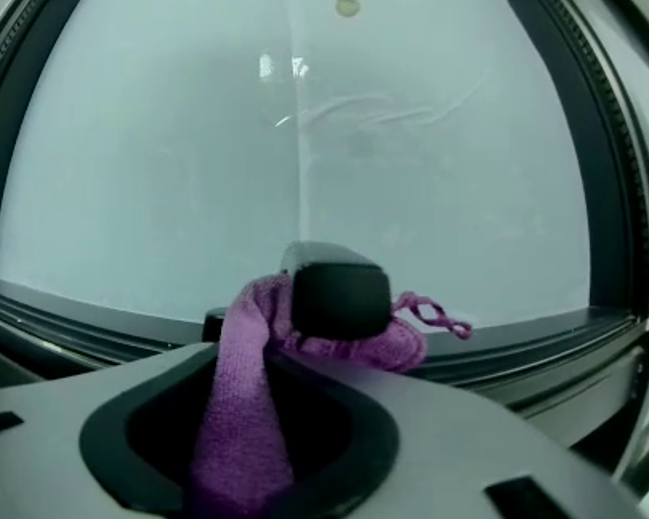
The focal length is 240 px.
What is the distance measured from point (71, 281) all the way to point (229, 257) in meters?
0.174

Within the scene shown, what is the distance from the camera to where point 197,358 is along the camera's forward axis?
3.47 inches

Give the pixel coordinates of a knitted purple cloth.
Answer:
[236,422]

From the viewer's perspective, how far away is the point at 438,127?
8.65 inches

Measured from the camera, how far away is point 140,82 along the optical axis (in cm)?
17.0

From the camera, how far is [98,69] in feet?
0.517

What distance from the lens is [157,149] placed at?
175 mm

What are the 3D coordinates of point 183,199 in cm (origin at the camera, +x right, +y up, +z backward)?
(-12.0, 5.1, -17.9)

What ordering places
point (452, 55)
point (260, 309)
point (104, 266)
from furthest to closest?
point (452, 55), point (104, 266), point (260, 309)

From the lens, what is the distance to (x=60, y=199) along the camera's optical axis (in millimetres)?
153

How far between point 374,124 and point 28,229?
1.313ft

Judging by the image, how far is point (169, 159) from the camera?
17.7 cm

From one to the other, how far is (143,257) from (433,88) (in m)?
0.333

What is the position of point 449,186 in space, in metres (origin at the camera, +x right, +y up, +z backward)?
(0.118, 0.064, -0.219)

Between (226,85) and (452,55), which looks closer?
(226,85)

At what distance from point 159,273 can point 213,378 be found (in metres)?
0.133

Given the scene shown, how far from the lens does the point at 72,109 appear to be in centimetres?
15.2
